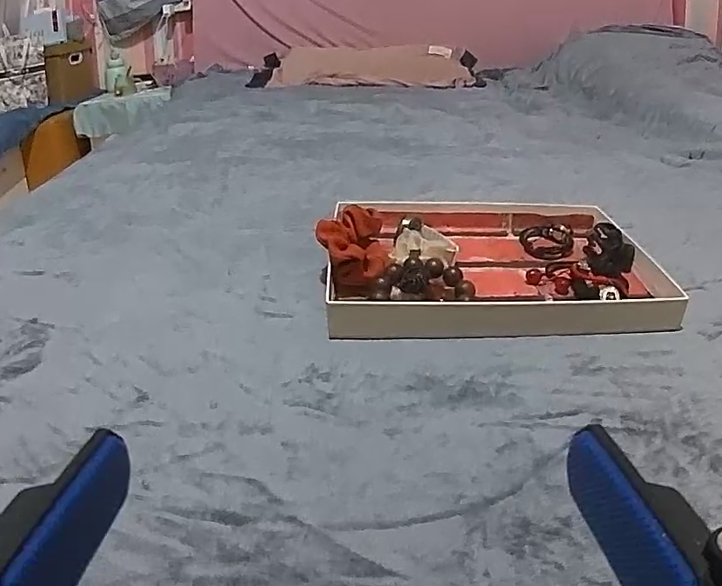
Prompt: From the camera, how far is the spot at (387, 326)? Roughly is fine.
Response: 44 centimetres.

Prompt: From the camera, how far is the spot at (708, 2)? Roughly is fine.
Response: 155 centimetres.

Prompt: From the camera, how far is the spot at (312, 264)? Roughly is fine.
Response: 56 centimetres.

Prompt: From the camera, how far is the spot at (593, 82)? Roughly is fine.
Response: 147 centimetres.

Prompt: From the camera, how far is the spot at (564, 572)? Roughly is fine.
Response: 25 centimetres.

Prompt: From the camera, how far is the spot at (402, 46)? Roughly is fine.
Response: 187 centimetres.

